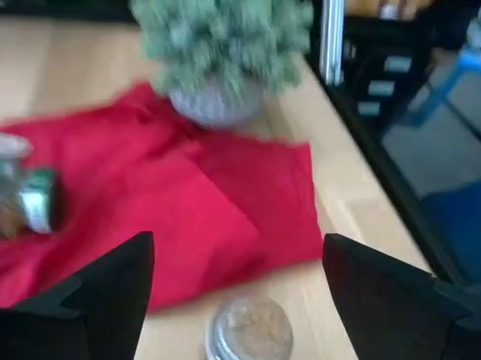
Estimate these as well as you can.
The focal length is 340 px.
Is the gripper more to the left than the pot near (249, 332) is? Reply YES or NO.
YES
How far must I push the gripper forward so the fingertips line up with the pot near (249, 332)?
2.0 centimetres
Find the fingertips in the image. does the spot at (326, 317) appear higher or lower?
lower
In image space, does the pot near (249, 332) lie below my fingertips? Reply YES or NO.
YES
